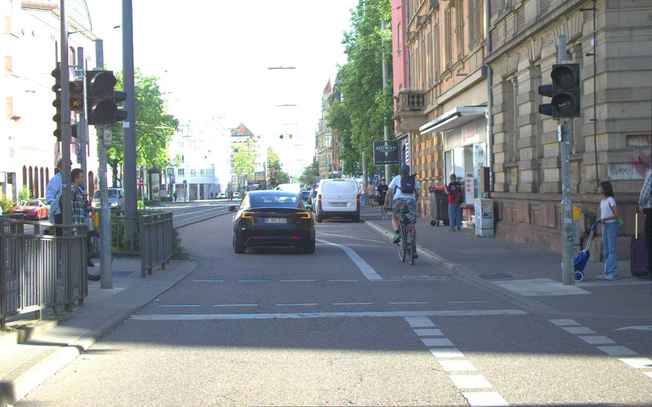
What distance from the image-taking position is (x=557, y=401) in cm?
774

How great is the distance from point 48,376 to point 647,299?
7952 mm

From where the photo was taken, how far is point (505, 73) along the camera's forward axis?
31.3 meters

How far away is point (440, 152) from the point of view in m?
47.3

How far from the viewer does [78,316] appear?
1223 cm

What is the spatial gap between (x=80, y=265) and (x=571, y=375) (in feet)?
20.9

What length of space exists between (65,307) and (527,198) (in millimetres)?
16861

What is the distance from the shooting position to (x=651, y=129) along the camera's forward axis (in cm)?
1965

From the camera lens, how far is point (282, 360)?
31.5 ft

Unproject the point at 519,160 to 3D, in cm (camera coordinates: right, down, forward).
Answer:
(501, -98, 2985)

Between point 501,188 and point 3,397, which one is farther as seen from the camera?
point 501,188

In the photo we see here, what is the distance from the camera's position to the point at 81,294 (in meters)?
13.1

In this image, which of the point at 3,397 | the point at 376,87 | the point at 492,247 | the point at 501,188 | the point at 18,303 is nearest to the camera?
the point at 3,397

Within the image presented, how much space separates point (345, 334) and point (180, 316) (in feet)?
8.44

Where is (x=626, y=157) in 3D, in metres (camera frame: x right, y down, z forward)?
(5.13, -0.71, 19.76)

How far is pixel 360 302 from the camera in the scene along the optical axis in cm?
1442

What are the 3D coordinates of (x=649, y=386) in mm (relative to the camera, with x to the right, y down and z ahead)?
(2296, 1315, 8215)

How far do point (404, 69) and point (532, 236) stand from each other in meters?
34.5

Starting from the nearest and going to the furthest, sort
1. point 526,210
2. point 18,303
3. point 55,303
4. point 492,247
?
1. point 18,303
2. point 55,303
3. point 492,247
4. point 526,210

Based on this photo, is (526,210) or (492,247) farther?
(526,210)

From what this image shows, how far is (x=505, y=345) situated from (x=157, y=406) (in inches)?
149

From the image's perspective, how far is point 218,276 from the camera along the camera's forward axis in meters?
18.7

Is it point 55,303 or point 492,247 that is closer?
point 55,303
